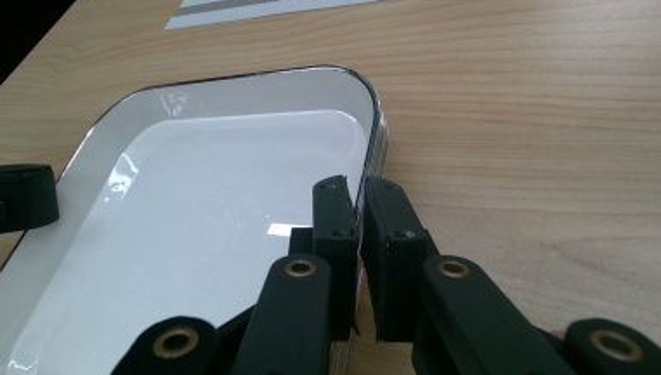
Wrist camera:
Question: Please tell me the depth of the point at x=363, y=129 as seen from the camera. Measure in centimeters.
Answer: 15.6 centimetres

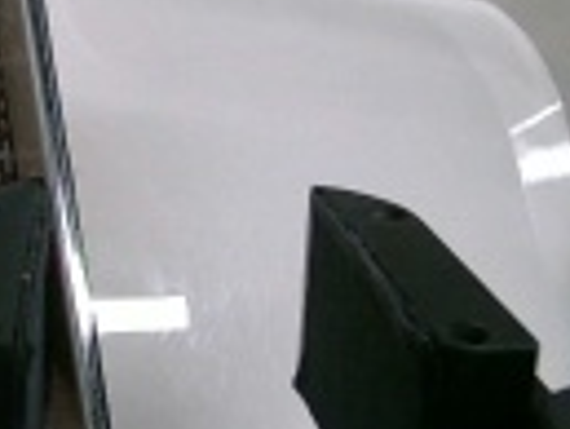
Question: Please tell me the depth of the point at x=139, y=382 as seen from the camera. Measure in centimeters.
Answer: 11.9 centimetres

